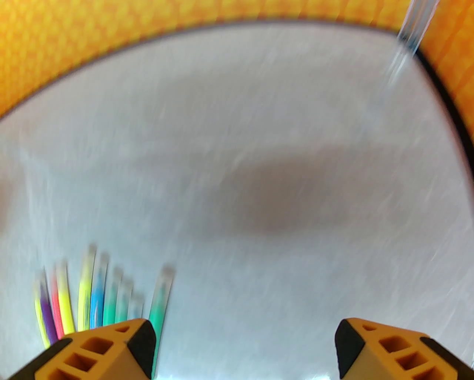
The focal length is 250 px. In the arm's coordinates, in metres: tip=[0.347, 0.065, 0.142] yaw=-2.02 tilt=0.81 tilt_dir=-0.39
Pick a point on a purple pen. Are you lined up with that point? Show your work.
Purple pen: at (45, 302)
Where the gripper would land, going straight down: (251, 304)
Gap right in the picture ≈ -0.274 m
Gap up in the picture ≈ -0.030 m
Picture right, in the arm's axes = (cos(yaw), sin(yaw)) = (cos(-2.02), sin(-2.02)) = (-0.434, -0.901)
Picture up, in the arm's axes = (-sin(yaw), cos(yaw)) = (0.901, -0.434)
Move = gap right · picture right + gap up · picture up = -0.274 · (-0.434, -0.901) + (-0.030) · (0.901, -0.434) = (0.092, 0.260) m
Goal = tip + move = (0.347, 0.065) + (0.092, 0.260) = (0.439, 0.325) m
Distance to move = √(0.092² + 0.260²) = 0.276 m
Lined up (within 0.02 m)? 0.276 ≥ 0.02, so no
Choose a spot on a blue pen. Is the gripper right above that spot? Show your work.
Blue pen: at (99, 276)
Where the gripper would land, going straight down: (251, 304)
Gap right in the picture ≈ -0.171 m
Gap up in the picture ≈ 0.020 m
Picture right, in the arm's axes = (cos(yaw), sin(yaw)) = (cos(-2.02), sin(-2.02)) = (-0.434, -0.901)
Picture up, in the arm's axes = (-sin(yaw), cos(yaw)) = (0.901, -0.434)
Move = gap right · picture right + gap up · picture up = -0.171 · (-0.434, -0.901) + 0.020 · (0.901, -0.434) = (0.092, 0.145) m
Goal = tip + move = (0.347, 0.065) + (0.092, 0.145) = (0.439, 0.210) m
Distance to move = √(0.092² + 0.145²) = 0.172 m
Lined up (within 0.02 m)? 0.172 ≥ 0.02, so no
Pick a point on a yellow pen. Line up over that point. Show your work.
Yellow pen: at (87, 264)
Where the gripper would land, going straight down: (251, 304)
Gap right in the picture ≈ -0.191 m
Gap up in the picture ≈ 0.032 m
Picture right, in the arm's axes = (cos(yaw), sin(yaw)) = (cos(-2.02), sin(-2.02)) = (-0.434, -0.901)
Picture up, in the arm's axes = (-sin(yaw), cos(yaw)) = (0.901, -0.434)
Move = gap right · picture right + gap up · picture up = -0.191 · (-0.434, -0.901) + 0.032 · (0.901, -0.434) = (0.112, 0.158) m
Goal = tip + move = (0.347, 0.065) + (0.112, 0.158) = (0.459, 0.223) m
Distance to move = √(0.112² + 0.158²) = 0.194 m
Already lined up (within 0.02 m)? 0.194 ≥ 0.02, so no
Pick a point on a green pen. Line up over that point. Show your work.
Green pen: at (165, 280)
Where the gripper would land, going straight down: (251, 304)
Gap right in the picture ≈ -0.086 m
Gap up in the picture ≈ 0.022 m
Picture right, in the arm's axes = (cos(yaw), sin(yaw)) = (cos(-2.02), sin(-2.02)) = (-0.434, -0.901)
Picture up, in the arm's axes = (-sin(yaw), cos(yaw)) = (0.901, -0.434)
Move = gap right · picture right + gap up · picture up = -0.086 · (-0.434, -0.901) + 0.022 · (0.901, -0.434) = (0.057, 0.068) m
Goal = tip + move = (0.347, 0.065) + (0.057, 0.068) = (0.404, 0.133) m
Distance to move = √(0.057² + 0.068²) = 0.089 m
Already lined up (within 0.02 m)? 0.089 ≥ 0.02, so no
